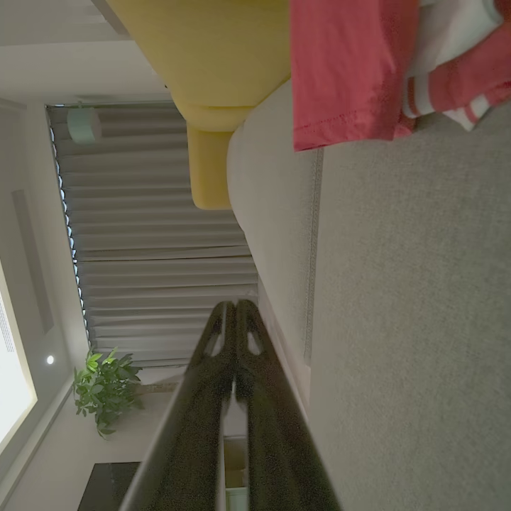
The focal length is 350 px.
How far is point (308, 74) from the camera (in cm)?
22.1
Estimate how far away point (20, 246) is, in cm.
332.8
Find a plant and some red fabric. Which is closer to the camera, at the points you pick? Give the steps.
Plant: pixel (106, 382), depth ≈ 341.2 cm
Red fabric: pixel (353, 34), depth ≈ 18.0 cm
Depths: 18.0 < 341.2
Closer: red fabric
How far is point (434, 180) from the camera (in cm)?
17.1
